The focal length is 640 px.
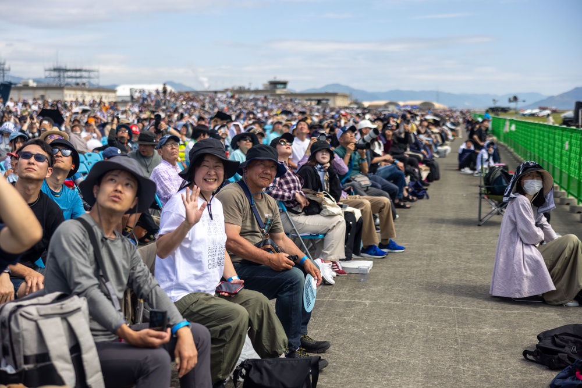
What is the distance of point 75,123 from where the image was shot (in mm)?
15594

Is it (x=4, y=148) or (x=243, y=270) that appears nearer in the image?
(x=243, y=270)

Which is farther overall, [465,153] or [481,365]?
[465,153]

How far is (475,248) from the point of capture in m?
9.31

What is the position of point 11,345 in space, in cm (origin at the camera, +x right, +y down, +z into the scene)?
(-115, 63, 262)

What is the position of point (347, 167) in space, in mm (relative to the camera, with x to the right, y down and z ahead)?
(866, -409, 9711)

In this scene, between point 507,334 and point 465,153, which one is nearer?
point 507,334

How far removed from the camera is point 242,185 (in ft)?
17.1

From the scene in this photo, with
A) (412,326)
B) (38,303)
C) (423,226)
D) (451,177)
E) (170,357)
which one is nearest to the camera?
(38,303)

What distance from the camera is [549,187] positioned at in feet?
21.5

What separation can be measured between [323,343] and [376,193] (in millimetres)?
5572

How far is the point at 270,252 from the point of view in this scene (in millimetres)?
4938

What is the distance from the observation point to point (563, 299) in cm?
640

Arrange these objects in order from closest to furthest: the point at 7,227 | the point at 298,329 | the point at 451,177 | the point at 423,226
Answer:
the point at 7,227 < the point at 298,329 < the point at 423,226 < the point at 451,177

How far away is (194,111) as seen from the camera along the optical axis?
162 ft

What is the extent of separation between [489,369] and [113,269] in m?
3.01

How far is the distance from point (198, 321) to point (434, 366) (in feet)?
6.39

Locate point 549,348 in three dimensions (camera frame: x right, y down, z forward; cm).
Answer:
(196, 118, 483)

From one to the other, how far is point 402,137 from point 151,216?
9604 millimetres

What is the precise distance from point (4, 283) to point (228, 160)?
5.38ft

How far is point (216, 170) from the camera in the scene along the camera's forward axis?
4.42 metres

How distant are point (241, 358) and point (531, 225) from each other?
11.4 ft

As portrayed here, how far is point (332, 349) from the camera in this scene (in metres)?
5.18
